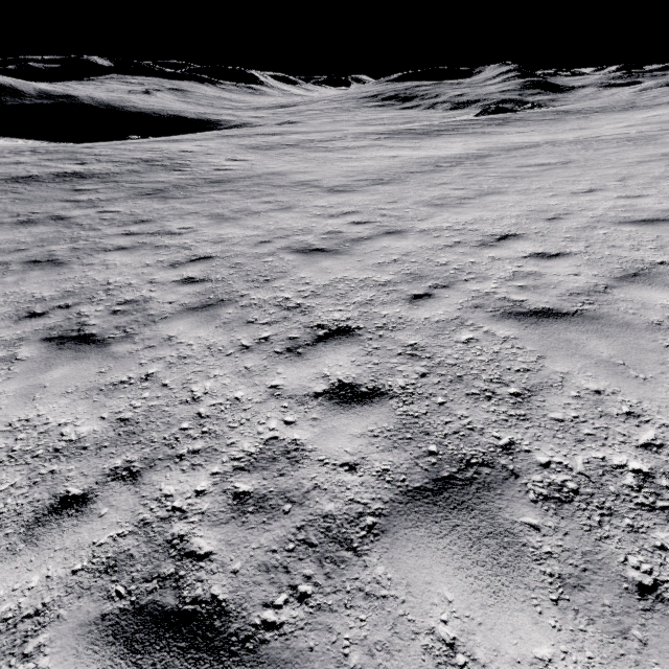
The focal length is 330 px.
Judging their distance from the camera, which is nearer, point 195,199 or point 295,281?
point 295,281

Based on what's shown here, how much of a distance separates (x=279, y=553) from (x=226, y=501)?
556mm

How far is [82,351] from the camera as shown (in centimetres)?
429

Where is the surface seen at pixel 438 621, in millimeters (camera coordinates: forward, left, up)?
(1667, -518, -1430)

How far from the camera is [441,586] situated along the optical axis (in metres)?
1.79

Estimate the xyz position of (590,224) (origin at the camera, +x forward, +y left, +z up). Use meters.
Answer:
(6.05, -4.62, 1.99)

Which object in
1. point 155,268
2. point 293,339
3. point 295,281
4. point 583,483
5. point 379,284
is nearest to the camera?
point 583,483

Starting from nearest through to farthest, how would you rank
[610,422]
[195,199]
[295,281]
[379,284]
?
[610,422] < [379,284] < [295,281] < [195,199]

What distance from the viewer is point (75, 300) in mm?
5520

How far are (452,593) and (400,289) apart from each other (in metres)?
3.63

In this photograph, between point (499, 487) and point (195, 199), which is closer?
point (499, 487)

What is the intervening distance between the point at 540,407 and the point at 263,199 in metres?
10.5

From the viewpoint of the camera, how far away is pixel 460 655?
155 cm

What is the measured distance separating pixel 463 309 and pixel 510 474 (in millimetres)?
2221

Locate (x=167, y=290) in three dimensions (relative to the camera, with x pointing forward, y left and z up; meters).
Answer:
(5.64, 2.81, 0.75)

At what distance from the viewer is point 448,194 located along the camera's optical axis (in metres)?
9.47

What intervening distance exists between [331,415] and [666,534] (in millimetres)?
2181

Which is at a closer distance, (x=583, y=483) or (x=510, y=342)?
(x=583, y=483)

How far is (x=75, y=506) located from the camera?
2.43m

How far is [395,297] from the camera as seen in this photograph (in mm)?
4562

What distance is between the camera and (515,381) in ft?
9.76

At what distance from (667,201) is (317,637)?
9.27 m

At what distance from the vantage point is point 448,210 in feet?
26.7
